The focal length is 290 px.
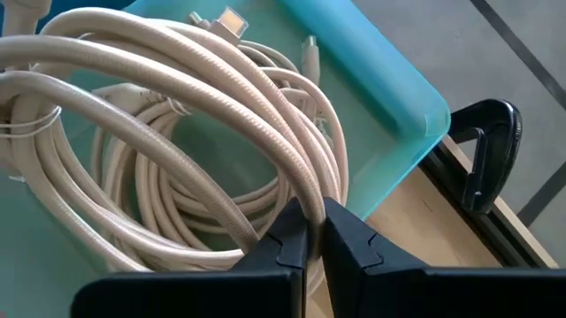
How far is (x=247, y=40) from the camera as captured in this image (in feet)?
0.786

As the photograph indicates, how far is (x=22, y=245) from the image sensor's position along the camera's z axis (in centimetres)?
19.6

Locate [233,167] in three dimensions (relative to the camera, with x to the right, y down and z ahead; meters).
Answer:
(-0.044, 0.006, 0.224)

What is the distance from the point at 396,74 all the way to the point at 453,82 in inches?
51.56

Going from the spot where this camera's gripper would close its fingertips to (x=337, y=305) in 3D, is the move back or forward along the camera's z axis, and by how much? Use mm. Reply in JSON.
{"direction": "back", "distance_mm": 31}

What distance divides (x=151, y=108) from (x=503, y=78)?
64.11 inches

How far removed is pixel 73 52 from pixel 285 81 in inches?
5.47

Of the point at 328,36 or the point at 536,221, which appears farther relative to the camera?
the point at 536,221

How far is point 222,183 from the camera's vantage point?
0.724 ft

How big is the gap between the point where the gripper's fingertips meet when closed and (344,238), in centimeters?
3.7

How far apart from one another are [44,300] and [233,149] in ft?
0.538

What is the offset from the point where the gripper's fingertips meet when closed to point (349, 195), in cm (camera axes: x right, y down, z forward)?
(3.7, 1.0, 11.6)

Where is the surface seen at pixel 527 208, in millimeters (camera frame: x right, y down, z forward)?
(1041, 217, 1238)

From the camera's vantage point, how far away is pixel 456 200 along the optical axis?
0.245 meters

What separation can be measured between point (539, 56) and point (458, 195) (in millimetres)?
1654

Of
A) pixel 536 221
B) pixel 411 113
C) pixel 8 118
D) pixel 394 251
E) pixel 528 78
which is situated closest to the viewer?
pixel 394 251

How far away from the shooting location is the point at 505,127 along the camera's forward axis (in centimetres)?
22.1

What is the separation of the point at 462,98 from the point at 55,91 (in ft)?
4.908

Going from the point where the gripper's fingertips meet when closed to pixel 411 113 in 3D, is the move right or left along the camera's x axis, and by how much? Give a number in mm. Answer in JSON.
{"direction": "right", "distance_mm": 81}

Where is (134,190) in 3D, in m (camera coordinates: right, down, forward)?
(-0.102, 0.020, 0.188)

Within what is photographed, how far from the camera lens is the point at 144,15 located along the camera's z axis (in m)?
0.231

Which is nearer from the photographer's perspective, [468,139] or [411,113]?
[411,113]

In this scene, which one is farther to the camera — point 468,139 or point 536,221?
point 536,221

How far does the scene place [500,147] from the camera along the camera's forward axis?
0.220 metres

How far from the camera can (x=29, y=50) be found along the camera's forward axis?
72 millimetres

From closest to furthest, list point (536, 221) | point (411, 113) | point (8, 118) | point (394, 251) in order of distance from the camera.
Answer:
point (394, 251), point (8, 118), point (411, 113), point (536, 221)

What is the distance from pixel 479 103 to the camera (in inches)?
9.89
